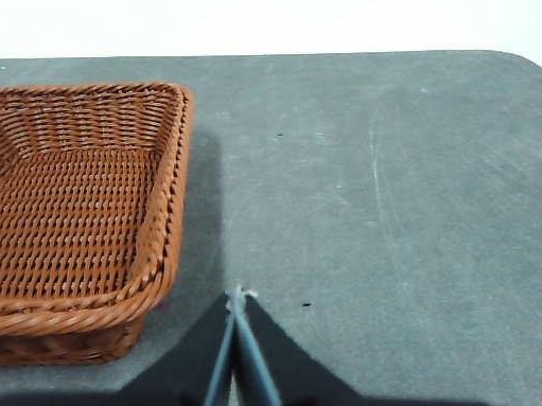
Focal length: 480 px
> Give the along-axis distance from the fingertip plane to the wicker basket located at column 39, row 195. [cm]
24.8 cm in the pointing direction.
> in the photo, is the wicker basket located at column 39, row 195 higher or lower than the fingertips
The wicker basket located at column 39, row 195 is higher in the photo.
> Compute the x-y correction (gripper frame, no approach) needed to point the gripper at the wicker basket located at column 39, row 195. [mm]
The in-plane displacement from the gripper axis to the wicker basket located at column 39, row 195 amounts to 157 mm left and 52 mm down.
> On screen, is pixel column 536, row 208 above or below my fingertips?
In the photo, pixel column 536, row 208 is above the fingertips.
